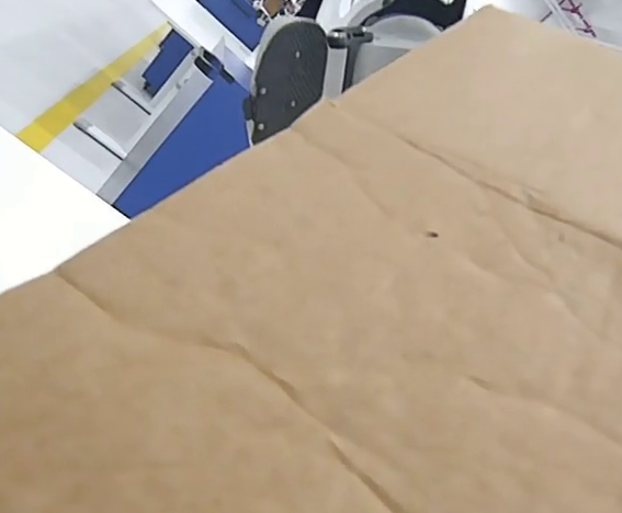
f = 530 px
Checking: how far is the spot at [298, 79] from my camera right now, in m? A rough figure will do. Reply in plain English. -> Along the camera's viewing axis, the spot at [298, 79] is 0.2 m out.
From where this photo was taken, how far away is the spot at [413, 9], in m? A rough figure will do. Reply in plain English. -> The z-distance from the camera to the spot at [413, 9] is 0.3 m.
Work out how far the spot at [40, 45] is from the camera's viewpoint. Measure in m. A rough figure will do. Reply in plain English. -> The spot at [40, 45] is at a depth of 2.5 m.
Can you estimate how far the spot at [40, 45] is from the spot at [413, 9], in m? A rough figure will do. Reply in plain English. -> The actual distance between the spot at [413, 9] and the spot at [40, 45] is close to 2.7 m.
